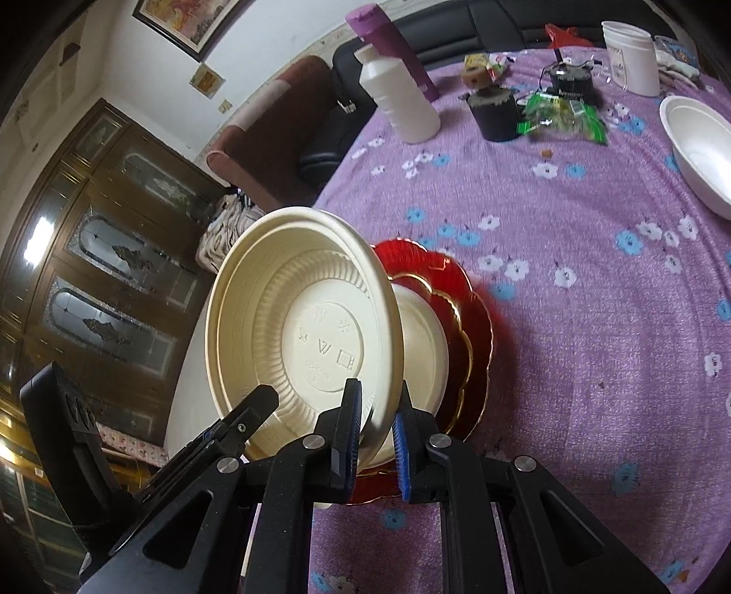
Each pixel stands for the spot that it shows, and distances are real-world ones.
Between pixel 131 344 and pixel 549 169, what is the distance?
3.173m

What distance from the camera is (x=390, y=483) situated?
15.1 cm

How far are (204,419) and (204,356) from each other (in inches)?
24.11

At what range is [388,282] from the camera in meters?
0.100

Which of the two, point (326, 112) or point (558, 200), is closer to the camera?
point (558, 200)

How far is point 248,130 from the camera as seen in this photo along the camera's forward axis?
96.1 cm

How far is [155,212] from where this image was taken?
6.991ft

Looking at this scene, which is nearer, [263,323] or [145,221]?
[263,323]

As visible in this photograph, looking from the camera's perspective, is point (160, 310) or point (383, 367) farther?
point (160, 310)

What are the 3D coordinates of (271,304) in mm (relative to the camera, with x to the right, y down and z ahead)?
(-68, -6, 182)

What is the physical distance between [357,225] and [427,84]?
1.016ft

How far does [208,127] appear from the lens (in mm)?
1904

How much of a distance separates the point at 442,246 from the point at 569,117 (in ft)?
0.735

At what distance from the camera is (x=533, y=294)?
18.3 cm

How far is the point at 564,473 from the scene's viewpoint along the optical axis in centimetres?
12.3

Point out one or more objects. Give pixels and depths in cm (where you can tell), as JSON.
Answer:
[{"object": "black cup", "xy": [496, 114], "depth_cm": 22.7}, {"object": "white bowl", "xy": [699, 151]}, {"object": "white bottle", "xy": [398, 96], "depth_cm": 27.8}, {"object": "cream ribbed plastic bowl", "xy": [311, 329], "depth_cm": 17.4}, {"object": "white jar", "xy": [631, 55]}]

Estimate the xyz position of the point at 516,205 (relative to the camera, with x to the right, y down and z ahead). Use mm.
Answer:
(130, -98, 218)

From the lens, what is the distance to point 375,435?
0.317 feet
